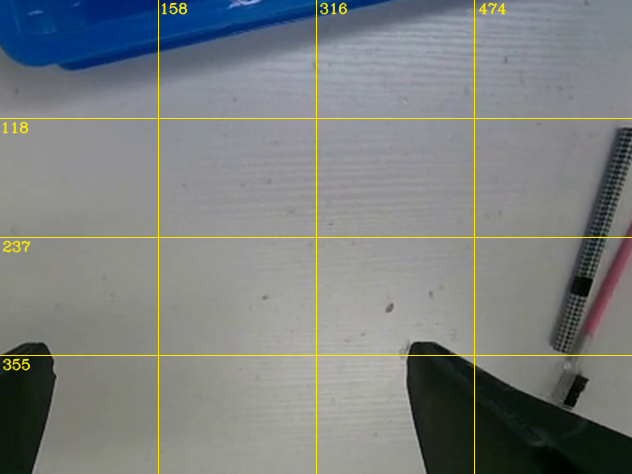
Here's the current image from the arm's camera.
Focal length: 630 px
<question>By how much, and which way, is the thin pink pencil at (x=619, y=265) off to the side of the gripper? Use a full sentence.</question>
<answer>The lateral move that lines the hand up with the thin pink pencil at (x=619, y=265) is 218mm right.</answer>
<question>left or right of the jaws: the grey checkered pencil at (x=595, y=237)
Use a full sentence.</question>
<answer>With respect to the fingers, the grey checkered pencil at (x=595, y=237) is located on the right.</answer>
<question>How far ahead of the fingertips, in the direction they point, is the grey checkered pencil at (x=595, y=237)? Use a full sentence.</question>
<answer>The remaining forward travel before the fingers are even with the grey checkered pencil at (x=595, y=237) is 162mm.</answer>
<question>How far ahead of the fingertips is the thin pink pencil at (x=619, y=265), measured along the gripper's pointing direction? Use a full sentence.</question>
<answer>In the gripper's forward direction, the gap from the tips to the thin pink pencil at (x=619, y=265) measures 152mm.</answer>
